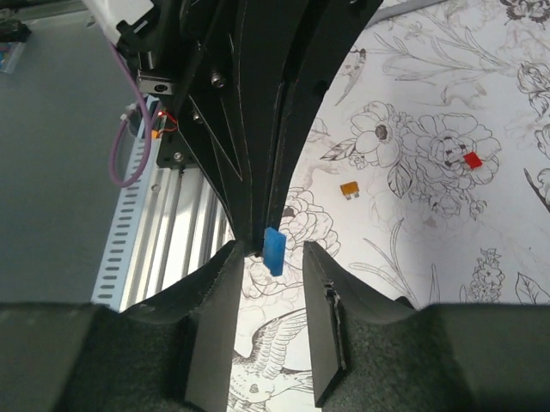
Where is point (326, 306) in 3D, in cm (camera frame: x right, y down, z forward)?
(1.1, 2.3, 7.8)

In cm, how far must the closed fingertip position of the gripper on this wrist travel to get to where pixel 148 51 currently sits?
11.0

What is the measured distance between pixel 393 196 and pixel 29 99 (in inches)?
24.55

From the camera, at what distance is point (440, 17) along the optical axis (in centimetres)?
48.2

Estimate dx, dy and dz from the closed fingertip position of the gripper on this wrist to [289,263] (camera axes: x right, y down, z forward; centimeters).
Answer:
(1.8, 4.3, 21.9)

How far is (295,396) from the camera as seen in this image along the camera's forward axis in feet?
1.020

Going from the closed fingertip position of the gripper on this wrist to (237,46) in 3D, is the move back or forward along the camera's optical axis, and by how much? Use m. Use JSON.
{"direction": "back", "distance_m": 0.034}

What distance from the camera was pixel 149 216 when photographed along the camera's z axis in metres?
0.426

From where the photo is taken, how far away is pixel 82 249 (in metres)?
0.426

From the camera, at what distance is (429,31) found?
0.475 m

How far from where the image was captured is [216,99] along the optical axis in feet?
0.514

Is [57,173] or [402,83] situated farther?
[57,173]

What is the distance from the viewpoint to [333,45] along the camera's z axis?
128mm

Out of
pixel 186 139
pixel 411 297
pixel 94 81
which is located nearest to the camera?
pixel 186 139

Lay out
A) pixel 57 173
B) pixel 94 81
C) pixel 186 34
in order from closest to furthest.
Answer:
pixel 186 34
pixel 57 173
pixel 94 81

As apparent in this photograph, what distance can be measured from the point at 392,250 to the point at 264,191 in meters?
0.244

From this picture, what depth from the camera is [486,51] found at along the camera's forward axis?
0.439 meters

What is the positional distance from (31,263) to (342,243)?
39.6 cm

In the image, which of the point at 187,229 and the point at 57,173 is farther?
the point at 57,173

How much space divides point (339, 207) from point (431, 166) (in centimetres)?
11.5

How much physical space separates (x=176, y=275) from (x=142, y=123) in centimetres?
22.5

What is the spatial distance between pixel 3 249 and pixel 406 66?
0.599m

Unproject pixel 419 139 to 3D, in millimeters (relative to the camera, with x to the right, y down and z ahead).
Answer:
(170, -82, 402)

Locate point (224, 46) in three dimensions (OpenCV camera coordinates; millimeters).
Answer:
(-21, -64, 133)

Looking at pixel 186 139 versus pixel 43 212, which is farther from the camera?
pixel 43 212

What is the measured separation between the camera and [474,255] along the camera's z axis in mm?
333

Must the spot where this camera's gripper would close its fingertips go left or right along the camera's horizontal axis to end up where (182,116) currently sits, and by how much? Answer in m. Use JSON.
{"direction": "left", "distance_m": 0.042}
